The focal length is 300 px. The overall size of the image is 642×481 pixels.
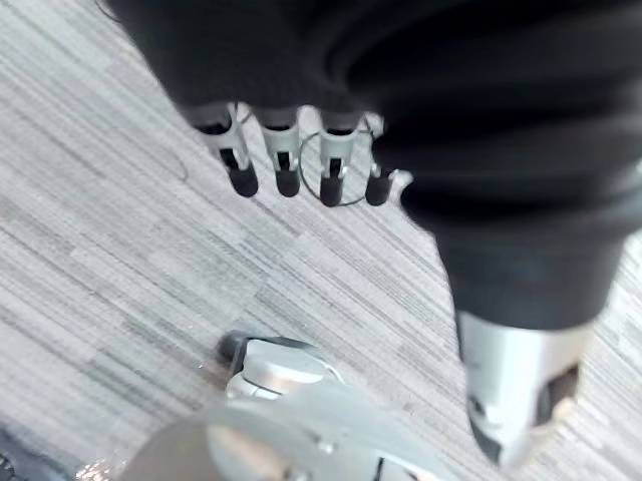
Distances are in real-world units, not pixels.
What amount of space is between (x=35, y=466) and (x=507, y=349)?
2.691ft

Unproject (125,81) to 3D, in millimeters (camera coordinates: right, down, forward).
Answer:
(-433, -357, 641)

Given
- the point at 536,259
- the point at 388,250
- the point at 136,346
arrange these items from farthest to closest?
the point at 388,250 > the point at 136,346 > the point at 536,259

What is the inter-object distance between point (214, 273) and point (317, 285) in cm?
21.6

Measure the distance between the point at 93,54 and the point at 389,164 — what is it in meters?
0.86

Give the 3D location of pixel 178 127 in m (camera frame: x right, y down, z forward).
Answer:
(-0.323, -0.260, 0.646)

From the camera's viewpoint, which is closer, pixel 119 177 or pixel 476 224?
pixel 476 224

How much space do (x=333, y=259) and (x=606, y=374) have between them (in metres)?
0.80

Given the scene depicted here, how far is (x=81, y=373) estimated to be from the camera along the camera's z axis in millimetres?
560

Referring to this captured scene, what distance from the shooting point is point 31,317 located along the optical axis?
552 millimetres

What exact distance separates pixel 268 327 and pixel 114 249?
0.33 metres

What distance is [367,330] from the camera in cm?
67.6

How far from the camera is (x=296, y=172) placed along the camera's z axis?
0.494ft

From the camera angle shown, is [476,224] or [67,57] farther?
[67,57]

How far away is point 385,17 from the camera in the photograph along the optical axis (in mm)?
55

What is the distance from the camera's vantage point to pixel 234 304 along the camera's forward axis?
0.62 m

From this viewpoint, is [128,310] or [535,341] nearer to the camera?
[535,341]

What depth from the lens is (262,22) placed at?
0.162 feet

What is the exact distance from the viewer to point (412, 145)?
76mm

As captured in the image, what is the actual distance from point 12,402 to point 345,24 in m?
0.82

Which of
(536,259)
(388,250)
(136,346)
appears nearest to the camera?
(536,259)

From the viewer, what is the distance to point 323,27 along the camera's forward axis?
49mm

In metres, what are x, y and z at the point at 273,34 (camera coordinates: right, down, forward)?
(-0.010, -0.037, 0.051)
